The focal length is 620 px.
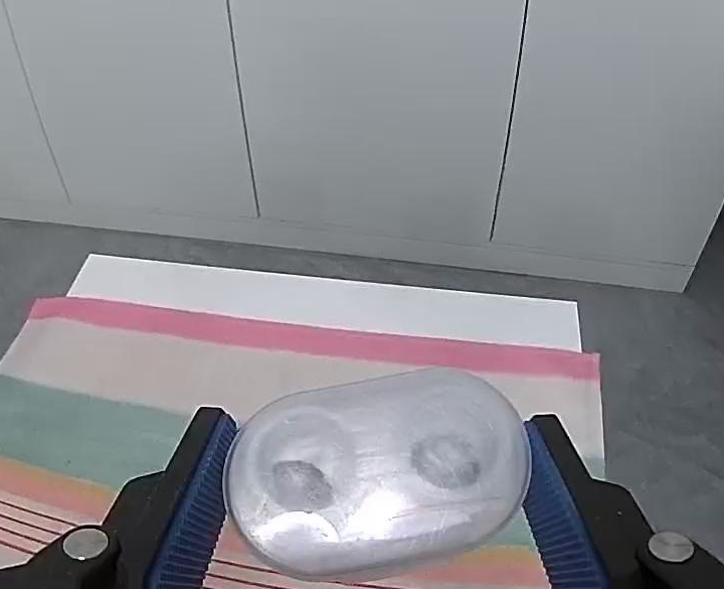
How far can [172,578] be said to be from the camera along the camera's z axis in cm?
7.6

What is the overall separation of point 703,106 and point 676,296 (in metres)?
0.454

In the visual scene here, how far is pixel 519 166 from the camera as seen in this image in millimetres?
1039

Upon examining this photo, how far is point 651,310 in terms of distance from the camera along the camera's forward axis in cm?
116.6

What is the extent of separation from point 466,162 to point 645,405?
541 millimetres

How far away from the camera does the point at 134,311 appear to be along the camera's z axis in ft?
1.995

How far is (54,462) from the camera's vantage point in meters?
0.492

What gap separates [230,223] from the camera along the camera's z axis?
4.146 ft

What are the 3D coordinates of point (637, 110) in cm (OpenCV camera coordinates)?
(44.7, -29.6, 90.8)

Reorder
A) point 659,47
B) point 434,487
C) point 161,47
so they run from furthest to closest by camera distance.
point 161,47 → point 659,47 → point 434,487

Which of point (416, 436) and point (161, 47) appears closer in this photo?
point (416, 436)

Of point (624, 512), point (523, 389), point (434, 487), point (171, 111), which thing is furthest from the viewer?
point (171, 111)

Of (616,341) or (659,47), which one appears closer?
(659,47)

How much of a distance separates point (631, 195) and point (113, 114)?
983mm

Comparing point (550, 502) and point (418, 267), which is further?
point (418, 267)

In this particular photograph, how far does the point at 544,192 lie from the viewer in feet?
3.516

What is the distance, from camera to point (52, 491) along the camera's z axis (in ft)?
1.552

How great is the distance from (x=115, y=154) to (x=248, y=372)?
807mm

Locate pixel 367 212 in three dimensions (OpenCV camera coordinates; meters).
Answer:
(0.010, -0.155, 1.179)

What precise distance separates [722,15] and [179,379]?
0.884m

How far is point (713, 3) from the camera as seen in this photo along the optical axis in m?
0.739

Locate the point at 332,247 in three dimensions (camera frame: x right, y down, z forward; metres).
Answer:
(-0.060, -0.096, 1.265)

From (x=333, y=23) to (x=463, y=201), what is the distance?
1.334 ft
